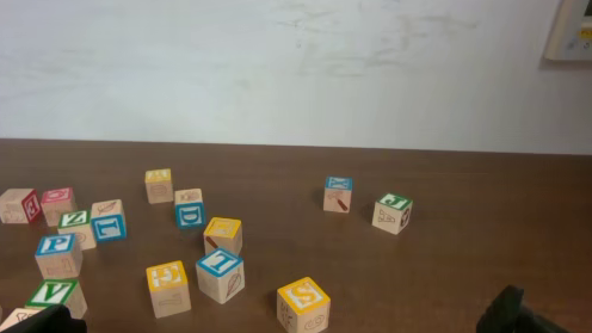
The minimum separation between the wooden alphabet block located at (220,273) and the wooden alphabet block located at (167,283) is 1.0 cm.
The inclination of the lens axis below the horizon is 26 degrees.
